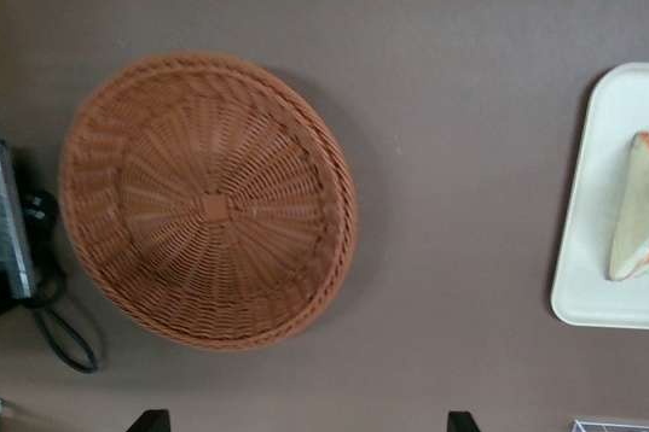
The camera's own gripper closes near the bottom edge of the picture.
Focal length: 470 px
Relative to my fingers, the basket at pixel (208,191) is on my left.
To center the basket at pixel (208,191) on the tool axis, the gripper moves 13.2 cm left and 7.6 cm up.
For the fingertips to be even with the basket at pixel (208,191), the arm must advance 34.5 cm.
